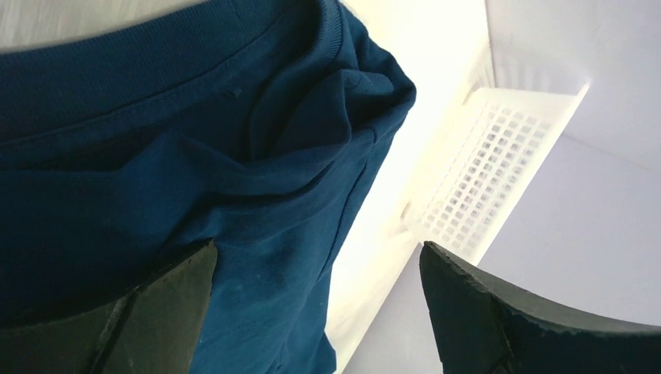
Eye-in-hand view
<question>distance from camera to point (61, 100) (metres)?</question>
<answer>0.077 metres</answer>
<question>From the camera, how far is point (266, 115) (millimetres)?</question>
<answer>124 millimetres</answer>
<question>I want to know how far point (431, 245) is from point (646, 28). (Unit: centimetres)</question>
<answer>22.6 centimetres</answer>
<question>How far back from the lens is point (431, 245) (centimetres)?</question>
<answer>13.5 centimetres</answer>
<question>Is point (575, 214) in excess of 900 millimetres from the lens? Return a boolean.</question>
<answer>false</answer>
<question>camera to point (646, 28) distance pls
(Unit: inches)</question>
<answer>8.6 inches</answer>
